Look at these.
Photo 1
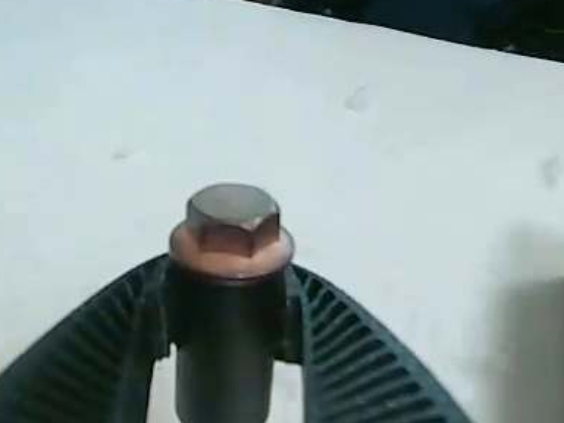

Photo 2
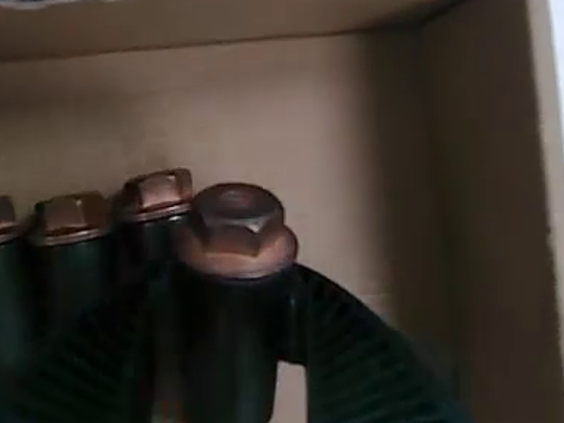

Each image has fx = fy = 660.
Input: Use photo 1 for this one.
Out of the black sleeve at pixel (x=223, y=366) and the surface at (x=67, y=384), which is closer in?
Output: surface at (x=67, y=384)
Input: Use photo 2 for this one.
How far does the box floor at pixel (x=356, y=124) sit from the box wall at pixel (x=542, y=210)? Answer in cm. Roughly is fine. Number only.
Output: 5
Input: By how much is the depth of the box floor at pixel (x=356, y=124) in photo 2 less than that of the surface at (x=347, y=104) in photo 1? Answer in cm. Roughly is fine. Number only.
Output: 24
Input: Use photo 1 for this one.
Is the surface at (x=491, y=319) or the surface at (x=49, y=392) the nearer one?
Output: surface at (x=49, y=392)
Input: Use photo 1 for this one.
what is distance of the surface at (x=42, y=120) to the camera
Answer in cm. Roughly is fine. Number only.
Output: 39
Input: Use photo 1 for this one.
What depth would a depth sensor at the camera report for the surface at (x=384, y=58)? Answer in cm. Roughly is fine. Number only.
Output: 45
